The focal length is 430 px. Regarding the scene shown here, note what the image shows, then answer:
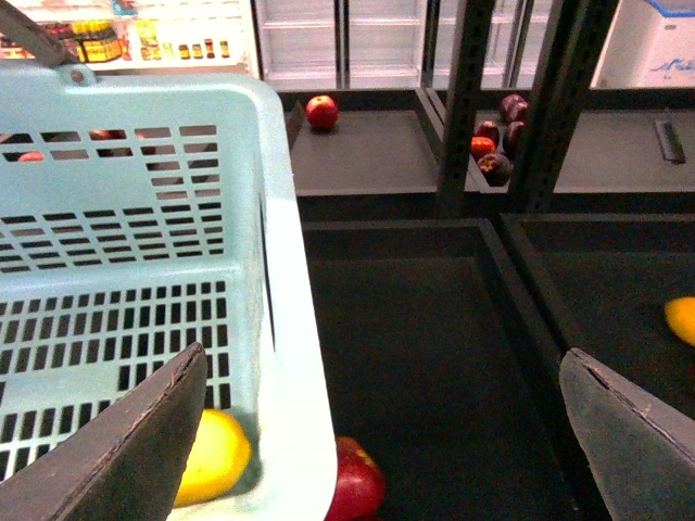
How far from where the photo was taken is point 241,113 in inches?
11.90

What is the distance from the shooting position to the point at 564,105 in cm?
70.0

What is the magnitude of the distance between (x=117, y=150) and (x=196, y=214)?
0.248 feet

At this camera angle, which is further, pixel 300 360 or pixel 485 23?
pixel 485 23

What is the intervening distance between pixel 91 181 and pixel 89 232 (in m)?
0.06

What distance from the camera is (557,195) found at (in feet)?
2.80

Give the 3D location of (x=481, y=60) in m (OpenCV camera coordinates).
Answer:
(0.207, -0.319, 0.665)

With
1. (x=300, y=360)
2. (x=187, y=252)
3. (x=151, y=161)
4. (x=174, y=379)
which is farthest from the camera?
(x=187, y=252)

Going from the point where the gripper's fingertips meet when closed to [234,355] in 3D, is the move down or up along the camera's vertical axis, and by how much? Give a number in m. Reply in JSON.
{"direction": "down", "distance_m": 0.053}

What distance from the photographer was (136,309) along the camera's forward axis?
1.267 feet

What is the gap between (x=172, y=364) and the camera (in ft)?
0.29

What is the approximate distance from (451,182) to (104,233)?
0.60m

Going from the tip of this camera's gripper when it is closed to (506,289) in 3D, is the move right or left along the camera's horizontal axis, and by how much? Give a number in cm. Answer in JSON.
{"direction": "right", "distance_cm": 23.9}

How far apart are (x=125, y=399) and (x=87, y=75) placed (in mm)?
279

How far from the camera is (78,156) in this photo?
31.5 centimetres

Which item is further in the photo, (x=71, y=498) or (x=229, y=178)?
(x=229, y=178)

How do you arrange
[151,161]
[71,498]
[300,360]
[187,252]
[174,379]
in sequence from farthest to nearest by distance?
[187,252] → [151,161] → [300,360] → [174,379] → [71,498]

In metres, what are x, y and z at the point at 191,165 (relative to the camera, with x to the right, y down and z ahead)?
(-0.121, -0.078, 0.335)

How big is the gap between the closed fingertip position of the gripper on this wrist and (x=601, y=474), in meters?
0.05

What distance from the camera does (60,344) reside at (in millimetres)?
368

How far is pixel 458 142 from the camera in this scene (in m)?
0.76

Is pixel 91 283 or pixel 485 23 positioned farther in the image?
pixel 485 23

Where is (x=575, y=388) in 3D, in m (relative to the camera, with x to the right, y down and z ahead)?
(0.050, 0.027, 0.095)

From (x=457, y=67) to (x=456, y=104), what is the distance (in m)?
0.06

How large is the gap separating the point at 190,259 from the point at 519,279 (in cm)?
50.3

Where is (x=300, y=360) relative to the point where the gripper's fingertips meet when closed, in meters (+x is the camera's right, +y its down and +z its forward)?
(-0.027, 0.016, 0.073)

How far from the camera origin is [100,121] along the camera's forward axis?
294mm
